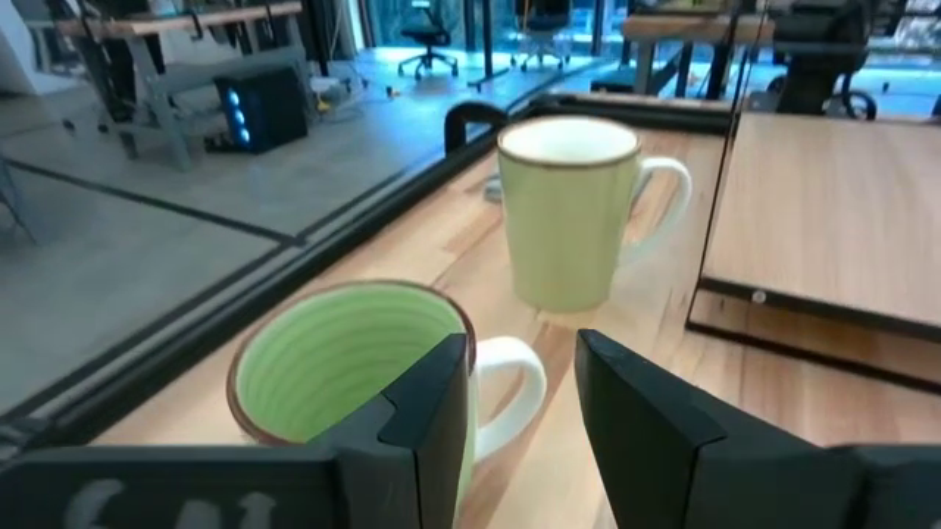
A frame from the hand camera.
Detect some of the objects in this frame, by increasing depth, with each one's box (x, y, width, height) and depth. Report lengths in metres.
- green mug: [226, 281, 321, 217]; 0.207 m
- green mug: [498, 116, 195, 196]; 0.290 m
- wooden desk: [698, 115, 243, 279]; 0.358 m
- wooden desk: [97, 132, 844, 397]; 0.451 m
- wooden desk: [622, 15, 153, 29]; 1.764 m
- wooden desk: [56, 1, 245, 37]; 2.748 m
- black computer tower: [215, 68, 92, 86]; 3.246 m
- black office chair: [398, 0, 61, 79]; 4.979 m

